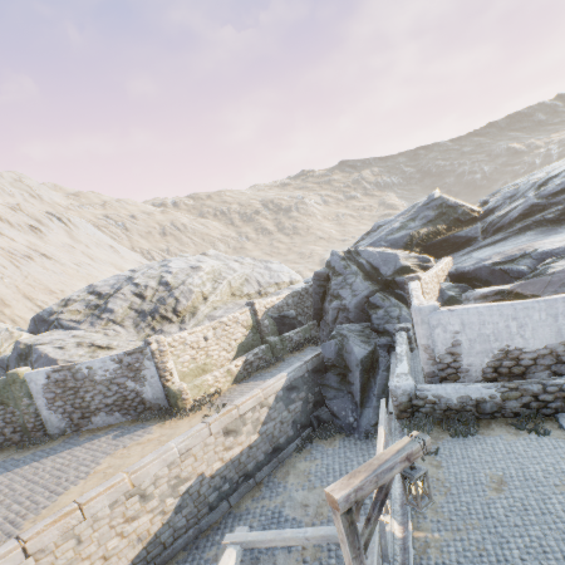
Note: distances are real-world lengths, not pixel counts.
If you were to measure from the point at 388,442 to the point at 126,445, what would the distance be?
10.3 m

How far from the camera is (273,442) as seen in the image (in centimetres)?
1683

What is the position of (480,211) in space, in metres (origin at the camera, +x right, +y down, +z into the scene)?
(13.08, -4.58, 25.82)

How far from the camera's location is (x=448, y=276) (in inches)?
805

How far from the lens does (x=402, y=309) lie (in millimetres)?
18596

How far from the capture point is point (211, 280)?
28.9 metres

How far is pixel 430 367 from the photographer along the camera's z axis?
10.8 m

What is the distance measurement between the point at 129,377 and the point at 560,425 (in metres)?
15.7

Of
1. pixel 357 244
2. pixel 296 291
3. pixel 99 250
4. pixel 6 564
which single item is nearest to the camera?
pixel 6 564

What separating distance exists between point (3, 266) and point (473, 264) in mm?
52647

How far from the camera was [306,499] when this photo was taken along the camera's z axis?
13.8 meters

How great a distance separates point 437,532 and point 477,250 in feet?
60.2

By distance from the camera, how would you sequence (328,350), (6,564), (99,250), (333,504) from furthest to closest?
(99,250)
(328,350)
(6,564)
(333,504)

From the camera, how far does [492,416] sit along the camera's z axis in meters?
9.86

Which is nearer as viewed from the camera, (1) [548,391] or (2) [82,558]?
(1) [548,391]

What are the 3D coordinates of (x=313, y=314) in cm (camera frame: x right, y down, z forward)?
(196, 204, 2421)

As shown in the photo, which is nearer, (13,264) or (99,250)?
(13,264)

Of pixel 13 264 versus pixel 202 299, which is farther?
pixel 13 264

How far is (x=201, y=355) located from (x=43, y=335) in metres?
10.4

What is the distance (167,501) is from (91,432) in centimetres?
610

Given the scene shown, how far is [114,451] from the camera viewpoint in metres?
14.7

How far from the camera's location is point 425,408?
10.6 metres

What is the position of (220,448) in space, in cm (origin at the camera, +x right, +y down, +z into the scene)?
(-230, 633, 1488)
